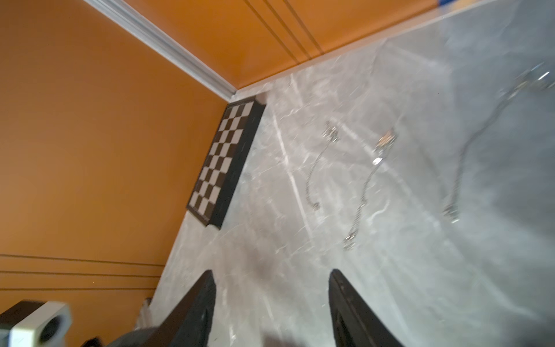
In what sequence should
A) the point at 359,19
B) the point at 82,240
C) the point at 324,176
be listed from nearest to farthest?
the point at 324,176 < the point at 359,19 < the point at 82,240

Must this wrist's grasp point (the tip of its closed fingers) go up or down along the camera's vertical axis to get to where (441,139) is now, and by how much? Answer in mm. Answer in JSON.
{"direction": "up", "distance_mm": 81}

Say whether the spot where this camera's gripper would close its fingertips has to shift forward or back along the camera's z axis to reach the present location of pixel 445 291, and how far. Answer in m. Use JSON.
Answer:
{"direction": "forward", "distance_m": 0.076}

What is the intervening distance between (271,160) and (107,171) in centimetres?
48.7

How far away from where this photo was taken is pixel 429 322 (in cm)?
17.1

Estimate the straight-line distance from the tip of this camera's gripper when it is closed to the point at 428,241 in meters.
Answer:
0.181

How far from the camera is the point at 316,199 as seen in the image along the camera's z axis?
29.9 cm

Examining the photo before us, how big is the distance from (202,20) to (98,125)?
38.6cm

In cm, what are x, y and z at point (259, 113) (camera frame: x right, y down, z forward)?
(-3.1, -13.2, 49.4)

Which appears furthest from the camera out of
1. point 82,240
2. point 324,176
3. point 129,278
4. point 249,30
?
point 129,278

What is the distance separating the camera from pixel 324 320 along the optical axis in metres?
0.233

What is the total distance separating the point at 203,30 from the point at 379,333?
0.632m

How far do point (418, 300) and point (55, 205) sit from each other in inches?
29.80

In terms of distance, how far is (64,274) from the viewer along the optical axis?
1.691 ft

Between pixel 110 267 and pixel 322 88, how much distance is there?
73.9cm

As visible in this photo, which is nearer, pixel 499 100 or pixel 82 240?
pixel 499 100

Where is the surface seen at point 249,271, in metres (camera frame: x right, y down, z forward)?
(-0.039, 0.171, 0.349)

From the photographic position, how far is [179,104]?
656 mm

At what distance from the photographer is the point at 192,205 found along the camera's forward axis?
0.532 m

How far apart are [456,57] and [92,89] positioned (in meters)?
0.759

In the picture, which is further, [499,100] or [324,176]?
[324,176]

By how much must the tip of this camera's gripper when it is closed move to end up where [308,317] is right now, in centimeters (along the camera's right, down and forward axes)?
(4.7, 12.5, 15.2)

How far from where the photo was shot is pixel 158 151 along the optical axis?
62.8 centimetres

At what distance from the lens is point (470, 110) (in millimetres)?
202

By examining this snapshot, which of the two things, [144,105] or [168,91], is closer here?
[144,105]

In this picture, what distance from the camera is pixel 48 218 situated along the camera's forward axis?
490 mm

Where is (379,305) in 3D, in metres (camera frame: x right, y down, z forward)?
(0.111, 0.132, 0.201)
